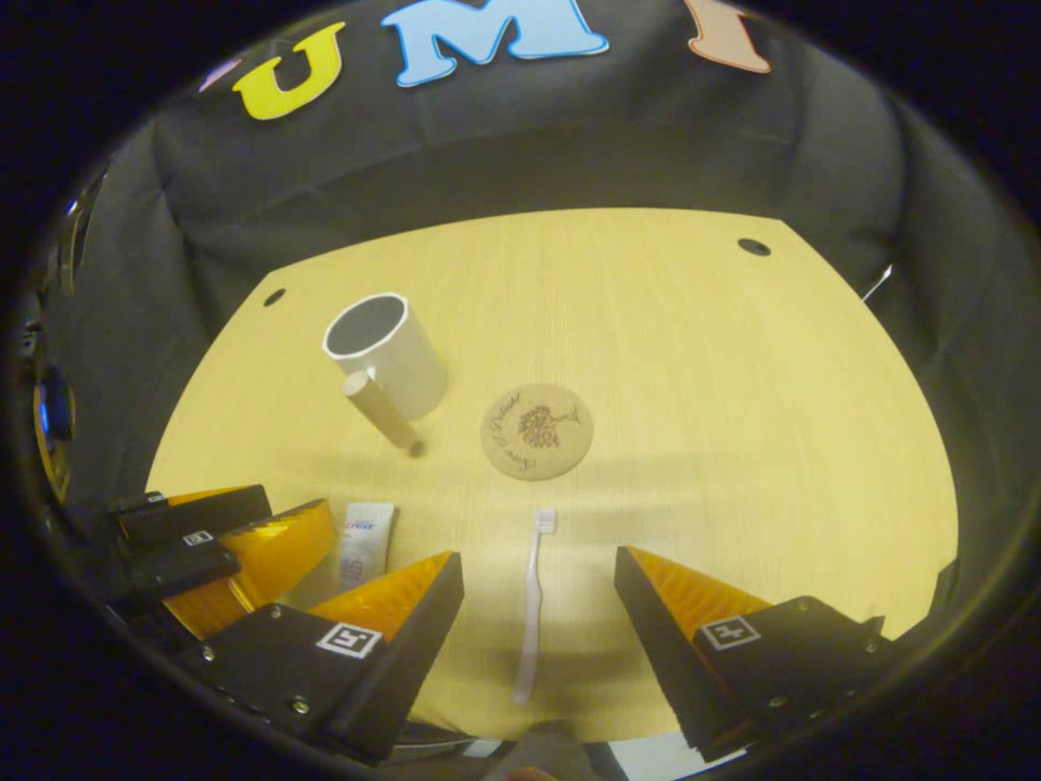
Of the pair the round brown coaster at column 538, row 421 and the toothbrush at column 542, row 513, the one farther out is the round brown coaster.
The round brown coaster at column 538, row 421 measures 8 centimeters across.
